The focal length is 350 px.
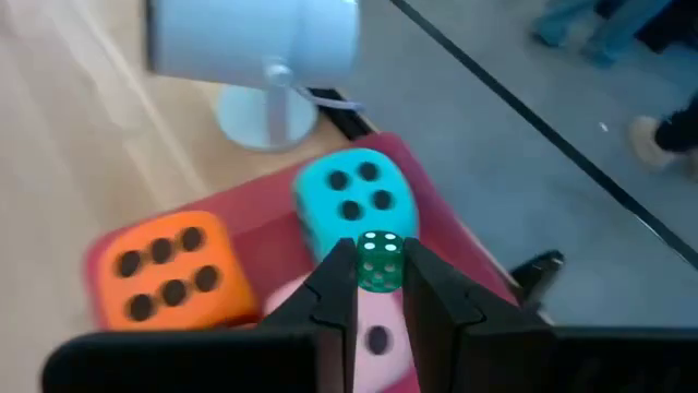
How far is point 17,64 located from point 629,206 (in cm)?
189.7

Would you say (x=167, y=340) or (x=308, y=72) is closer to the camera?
(x=167, y=340)

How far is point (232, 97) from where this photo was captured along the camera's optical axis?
378 mm

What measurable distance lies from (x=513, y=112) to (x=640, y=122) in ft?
2.00

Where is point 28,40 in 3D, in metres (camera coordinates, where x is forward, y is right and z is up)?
(0.384, -0.347, 0.168)

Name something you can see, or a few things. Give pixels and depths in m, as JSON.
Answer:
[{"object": "small green die", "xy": [380, 262], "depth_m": 0.102}]

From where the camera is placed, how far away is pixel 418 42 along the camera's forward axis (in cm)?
174.3

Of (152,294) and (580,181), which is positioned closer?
(152,294)

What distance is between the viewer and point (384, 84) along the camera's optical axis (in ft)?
5.19

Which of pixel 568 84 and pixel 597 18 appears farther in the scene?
pixel 597 18

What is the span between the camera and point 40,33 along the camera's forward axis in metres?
0.39

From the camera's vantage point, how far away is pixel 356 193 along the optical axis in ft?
0.86

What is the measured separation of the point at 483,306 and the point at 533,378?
2.4cm

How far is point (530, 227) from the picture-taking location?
135.9 centimetres

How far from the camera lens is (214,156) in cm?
35.1

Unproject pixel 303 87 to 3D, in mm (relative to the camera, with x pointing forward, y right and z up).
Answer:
(313, -39, 94)

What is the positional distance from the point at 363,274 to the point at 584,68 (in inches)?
87.19

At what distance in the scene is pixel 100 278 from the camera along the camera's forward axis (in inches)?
8.32
